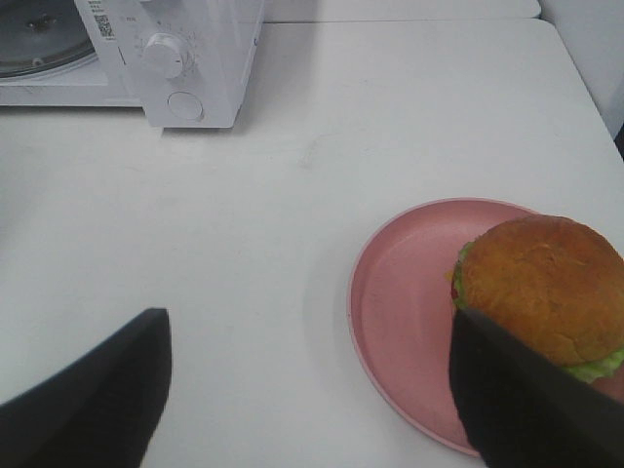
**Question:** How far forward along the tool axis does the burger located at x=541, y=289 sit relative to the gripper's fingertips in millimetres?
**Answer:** 149 millimetres

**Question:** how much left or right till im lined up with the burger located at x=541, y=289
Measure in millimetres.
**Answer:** 138 millimetres to the right

